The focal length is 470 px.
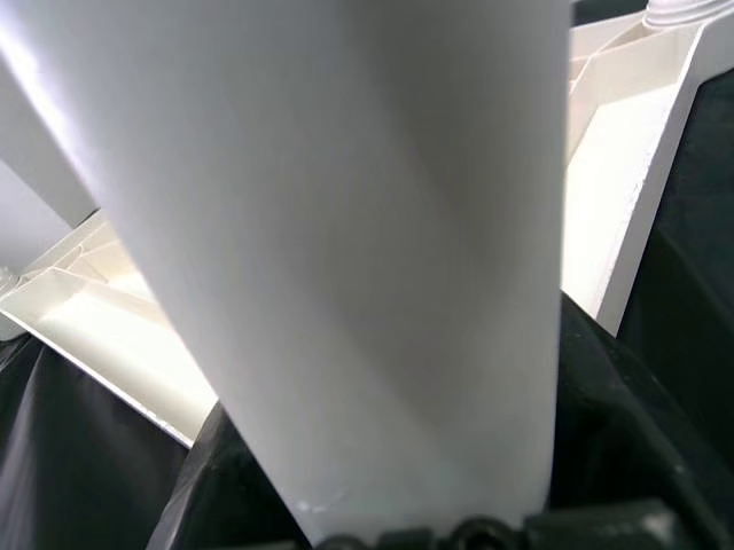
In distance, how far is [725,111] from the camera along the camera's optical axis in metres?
0.282

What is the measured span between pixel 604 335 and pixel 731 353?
0.140 metres

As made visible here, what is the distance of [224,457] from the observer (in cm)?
6.3

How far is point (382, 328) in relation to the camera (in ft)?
0.181

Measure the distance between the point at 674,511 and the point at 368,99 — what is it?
0.207 ft

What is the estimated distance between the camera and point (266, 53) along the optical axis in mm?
42

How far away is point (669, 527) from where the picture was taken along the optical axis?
2.10 inches

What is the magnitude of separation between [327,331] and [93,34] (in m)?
0.037

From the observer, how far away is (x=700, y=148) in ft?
0.869

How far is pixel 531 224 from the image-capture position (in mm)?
55

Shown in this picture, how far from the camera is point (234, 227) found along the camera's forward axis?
0.050m

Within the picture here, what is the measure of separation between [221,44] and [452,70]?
2.2cm

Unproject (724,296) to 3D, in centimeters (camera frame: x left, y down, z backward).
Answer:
(-14.5, 1.1, -18.7)

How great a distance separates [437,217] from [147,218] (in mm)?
32

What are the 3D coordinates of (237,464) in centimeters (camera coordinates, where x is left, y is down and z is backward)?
(1.8, 2.7, -6.3)

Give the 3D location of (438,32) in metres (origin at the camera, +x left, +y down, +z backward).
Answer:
(-0.007, -0.022, -0.043)

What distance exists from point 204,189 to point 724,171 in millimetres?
288

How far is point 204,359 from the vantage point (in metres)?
0.063
